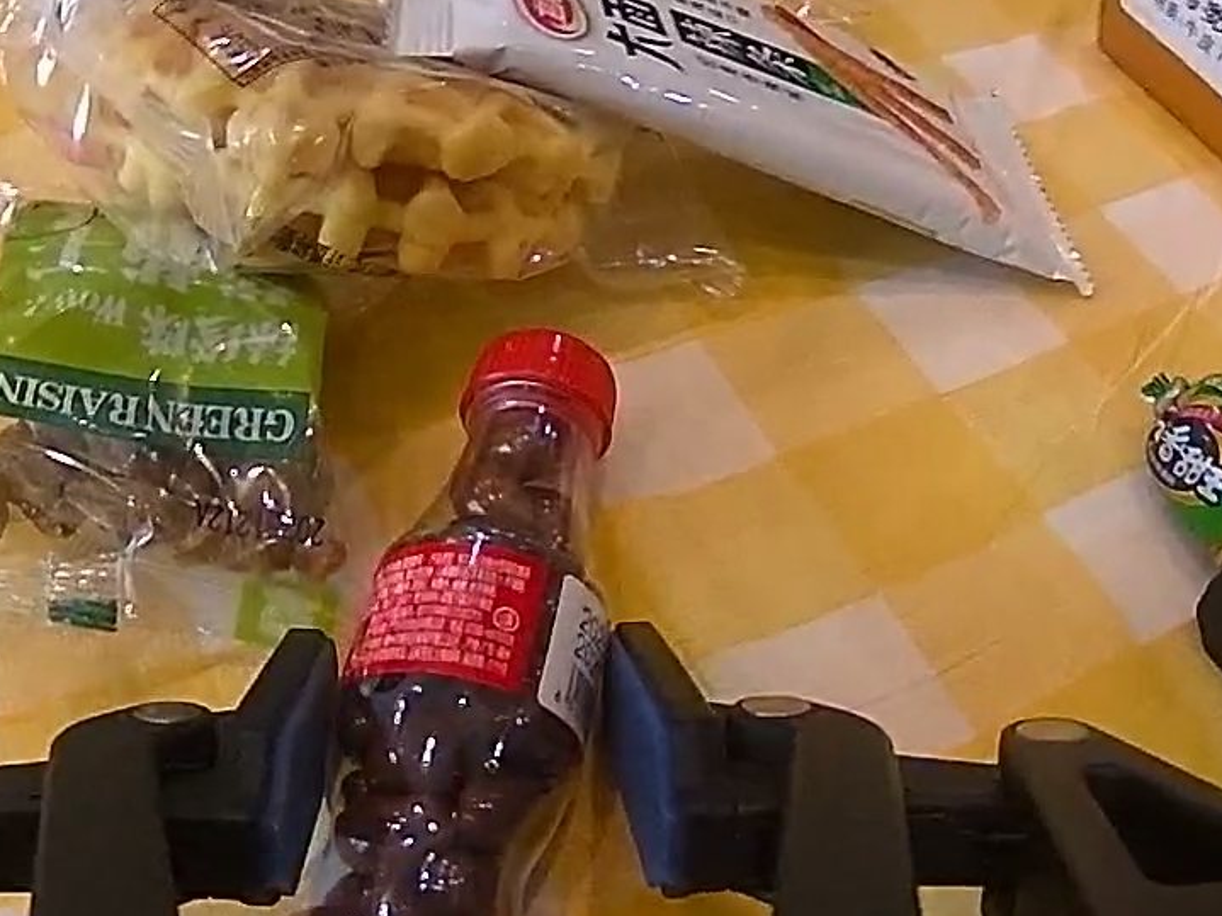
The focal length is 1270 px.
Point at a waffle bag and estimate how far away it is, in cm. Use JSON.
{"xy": [235, 107], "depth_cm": 17.3}
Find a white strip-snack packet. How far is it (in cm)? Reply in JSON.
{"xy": [650, 38], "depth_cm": 20.7}
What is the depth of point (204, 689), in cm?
16.7
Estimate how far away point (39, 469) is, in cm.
16.2
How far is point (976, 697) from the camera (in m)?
0.17
